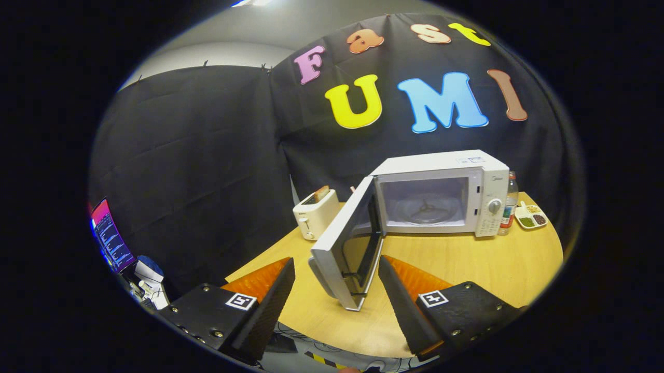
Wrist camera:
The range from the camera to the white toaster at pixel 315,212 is 593 mm.
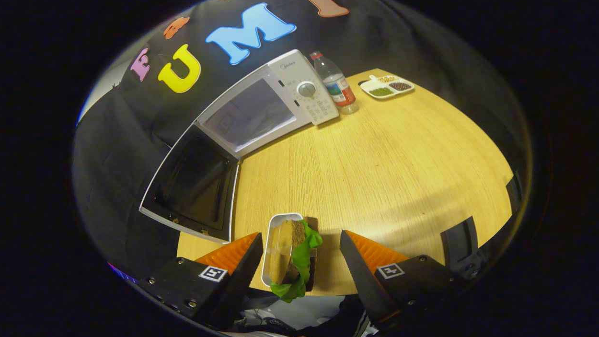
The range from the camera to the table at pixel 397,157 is 251 mm.
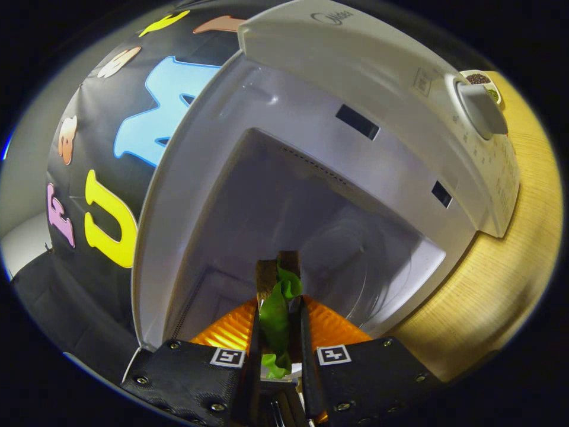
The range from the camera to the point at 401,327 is 138 mm.
